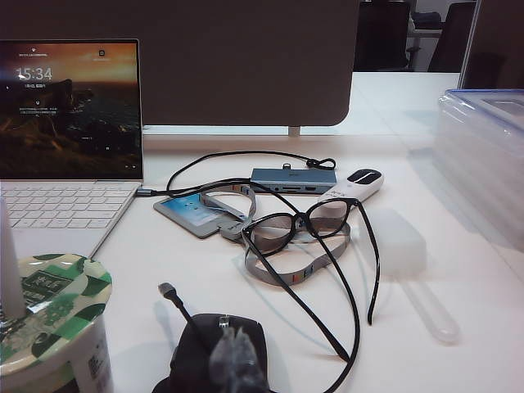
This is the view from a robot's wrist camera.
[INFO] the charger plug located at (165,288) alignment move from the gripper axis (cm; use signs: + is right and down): (-7, 13)
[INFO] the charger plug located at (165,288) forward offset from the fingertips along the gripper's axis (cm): 14
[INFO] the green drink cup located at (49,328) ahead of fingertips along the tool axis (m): 0.06
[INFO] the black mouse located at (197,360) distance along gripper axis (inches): 3
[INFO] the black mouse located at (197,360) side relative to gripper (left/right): left
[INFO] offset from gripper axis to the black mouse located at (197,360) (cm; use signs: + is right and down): (-3, 12)
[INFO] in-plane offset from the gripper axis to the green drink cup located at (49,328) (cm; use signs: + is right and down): (-10, 7)
